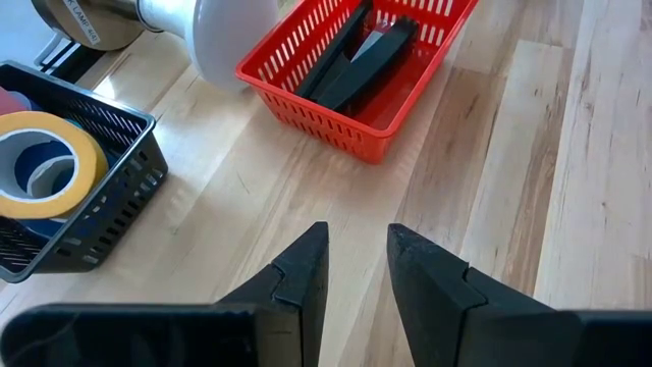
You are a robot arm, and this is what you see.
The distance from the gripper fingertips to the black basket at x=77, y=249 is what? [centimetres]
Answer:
It measures 18.2 centimetres.
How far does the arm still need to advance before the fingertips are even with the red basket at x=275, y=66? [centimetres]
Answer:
Roughly 16.6 centimetres.
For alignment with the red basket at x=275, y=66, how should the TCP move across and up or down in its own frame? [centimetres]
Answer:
It's 5.1 centimetres to the left and 5.5 centimetres up in the gripper's frame.
